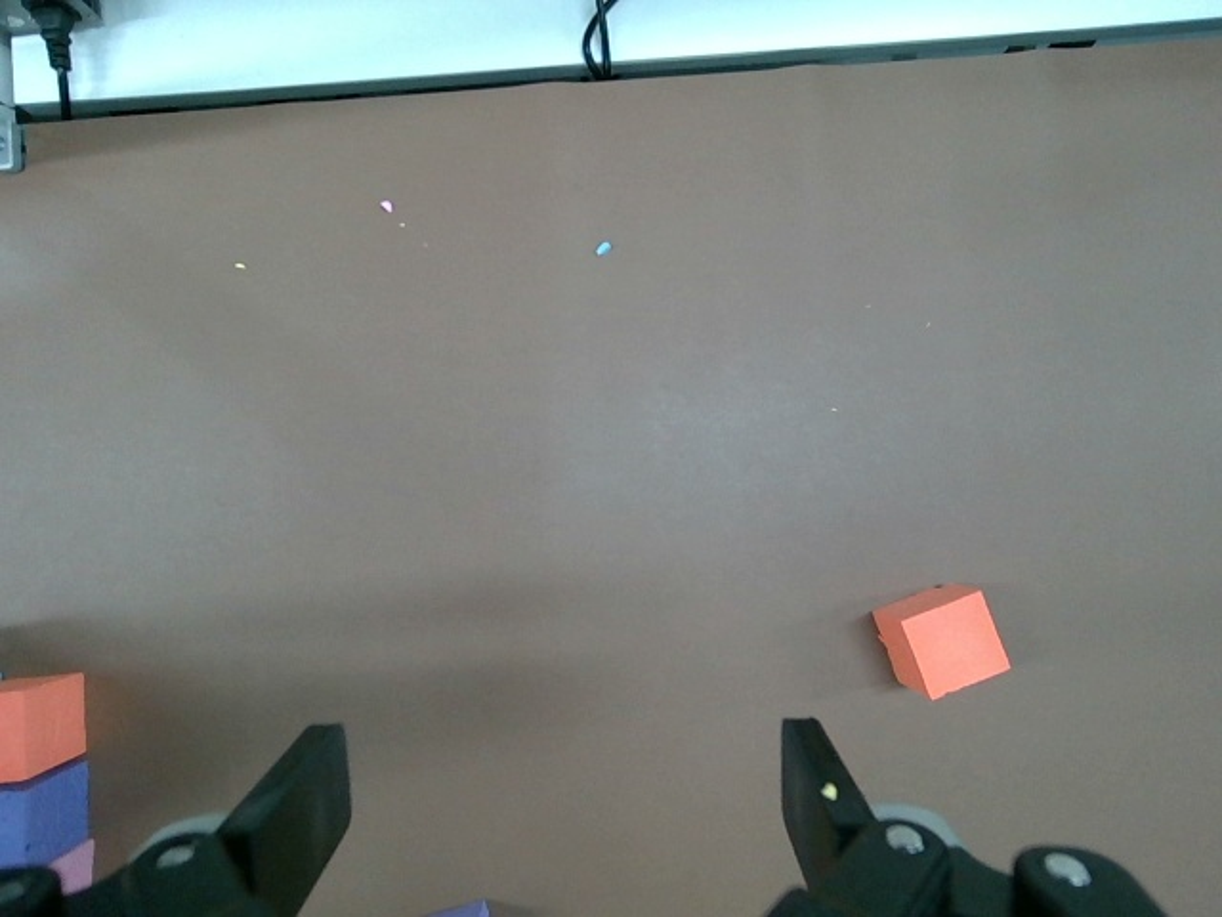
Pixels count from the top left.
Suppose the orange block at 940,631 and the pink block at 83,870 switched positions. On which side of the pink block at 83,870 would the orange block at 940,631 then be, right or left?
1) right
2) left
2) left
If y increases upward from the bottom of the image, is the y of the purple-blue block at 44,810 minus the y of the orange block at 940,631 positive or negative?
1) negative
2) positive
1) negative
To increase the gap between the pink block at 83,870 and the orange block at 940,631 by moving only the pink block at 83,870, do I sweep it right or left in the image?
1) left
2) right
1) left
